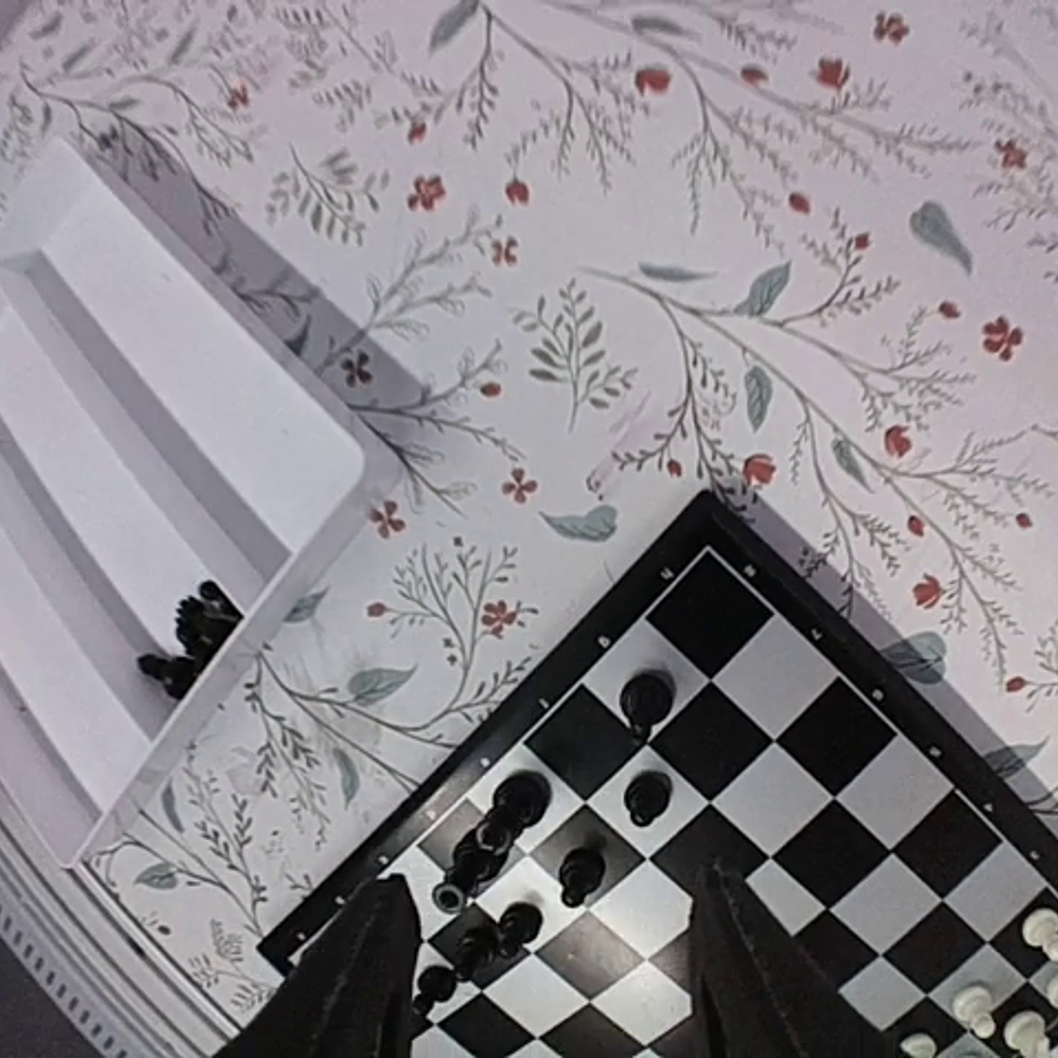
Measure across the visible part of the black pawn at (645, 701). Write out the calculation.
Physical size ≈ 2.0 cm
Edges: (628, 720), (668, 679)
Size in the image = √((668 − 628)² + (720 − 679)²) = 57 px
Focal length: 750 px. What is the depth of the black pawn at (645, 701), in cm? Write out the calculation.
Depth = focal length × physical size / size in the image = 750 × 2.0 / 57 = 26.3 cm
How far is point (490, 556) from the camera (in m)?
0.28
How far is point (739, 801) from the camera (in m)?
0.25
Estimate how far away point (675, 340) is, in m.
0.27
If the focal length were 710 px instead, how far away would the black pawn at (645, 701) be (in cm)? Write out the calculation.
Depth = focal length × physical size / size in the image = 710 × 2.0 / 57 = 24.9 cm
